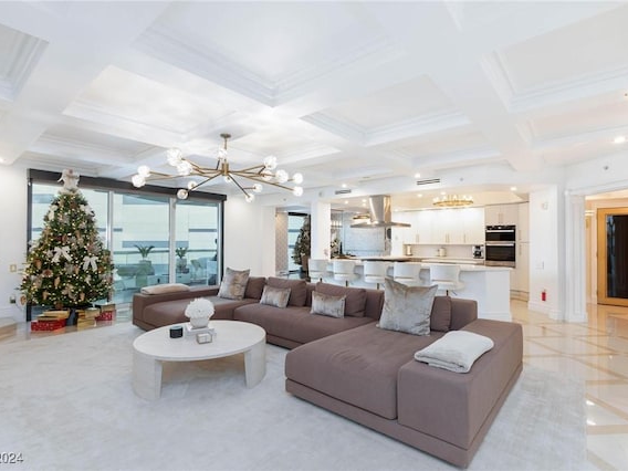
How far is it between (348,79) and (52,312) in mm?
5765

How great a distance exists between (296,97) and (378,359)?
7.53 feet

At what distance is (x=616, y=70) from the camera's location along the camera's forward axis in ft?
9.24

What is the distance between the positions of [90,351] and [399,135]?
15.3 feet

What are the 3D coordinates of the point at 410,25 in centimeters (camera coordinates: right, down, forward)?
(58, -124, 206)

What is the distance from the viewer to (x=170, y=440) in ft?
7.83

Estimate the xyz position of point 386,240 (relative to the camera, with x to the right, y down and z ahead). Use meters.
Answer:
(2.23, 0.15, 10.71)

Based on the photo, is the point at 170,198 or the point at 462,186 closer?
the point at 462,186

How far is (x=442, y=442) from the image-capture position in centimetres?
214

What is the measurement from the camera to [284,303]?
4.93 m

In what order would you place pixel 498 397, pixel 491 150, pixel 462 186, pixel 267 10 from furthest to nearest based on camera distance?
pixel 462 186 → pixel 491 150 → pixel 498 397 → pixel 267 10

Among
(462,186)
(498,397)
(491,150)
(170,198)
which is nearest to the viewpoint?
(498,397)

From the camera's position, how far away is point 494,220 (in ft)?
28.2

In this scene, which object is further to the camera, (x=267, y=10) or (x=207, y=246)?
(x=207, y=246)

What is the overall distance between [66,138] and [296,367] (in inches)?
183

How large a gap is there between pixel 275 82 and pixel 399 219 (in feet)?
26.0

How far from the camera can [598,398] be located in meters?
3.05

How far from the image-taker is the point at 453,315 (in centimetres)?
368

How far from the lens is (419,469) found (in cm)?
211

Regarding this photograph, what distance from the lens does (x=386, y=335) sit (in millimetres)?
3422

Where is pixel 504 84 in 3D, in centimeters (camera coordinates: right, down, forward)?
(168, -132, 305)

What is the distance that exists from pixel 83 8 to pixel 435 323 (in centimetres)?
377

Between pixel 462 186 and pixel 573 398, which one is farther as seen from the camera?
pixel 462 186
